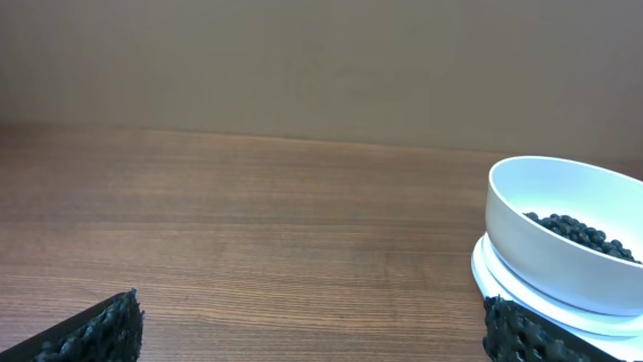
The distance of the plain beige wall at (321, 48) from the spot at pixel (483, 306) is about 414 mm.
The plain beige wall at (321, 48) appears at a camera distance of 558 mm.
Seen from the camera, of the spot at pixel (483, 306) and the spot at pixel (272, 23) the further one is the spot at pixel (272, 23).
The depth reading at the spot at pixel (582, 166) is 361 mm.
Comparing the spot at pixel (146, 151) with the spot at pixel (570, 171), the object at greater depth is the spot at pixel (146, 151).
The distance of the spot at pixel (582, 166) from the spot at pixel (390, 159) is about 263 mm.
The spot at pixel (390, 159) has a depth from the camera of 577 mm.
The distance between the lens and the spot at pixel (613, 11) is 528 mm.
